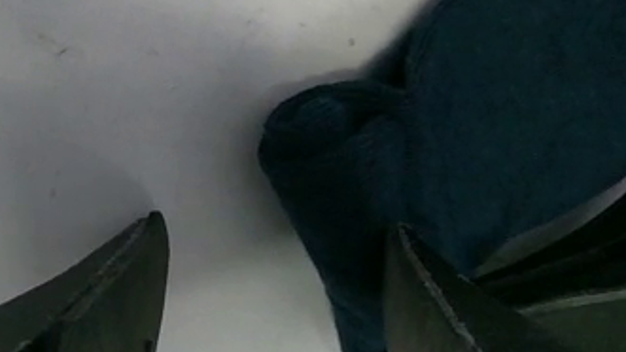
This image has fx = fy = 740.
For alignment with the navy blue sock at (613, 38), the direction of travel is right.
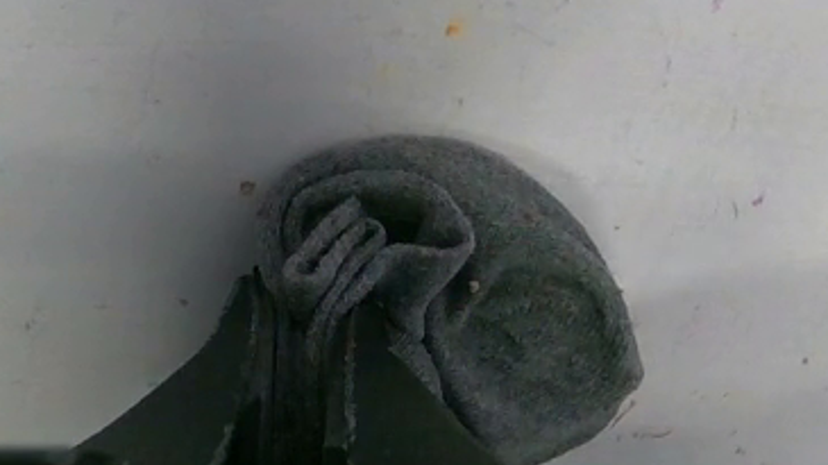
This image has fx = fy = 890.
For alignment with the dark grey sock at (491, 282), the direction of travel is right.
